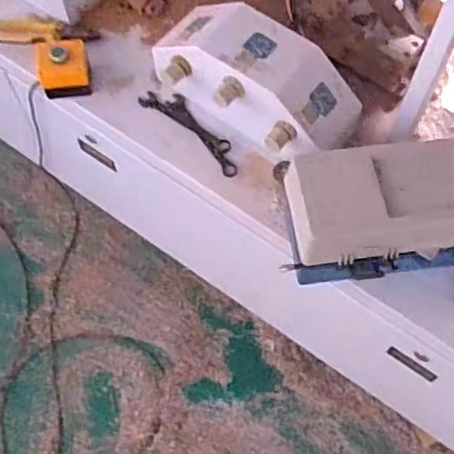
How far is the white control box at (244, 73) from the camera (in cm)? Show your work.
Endpoints: (182, 18), (342, 147)
Real size ≈ 33.4 cm
Apparent size = √((342 - 182)² + (147 - 18)²) = 206 px
Focal length ≈ 600 px
Depth = focal length · real size / apparent size = 600 · 33.4 / 206 = 97.3 cm
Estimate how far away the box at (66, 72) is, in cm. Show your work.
Endpoints: (64, 39), (64, 97)
Real size ≈ 9.8 cm
Apparent size = 97 - 39 = 58 px
Depth = focal length · real size / apparent size = 600 · 9.8 / 58 = 101.4 cm
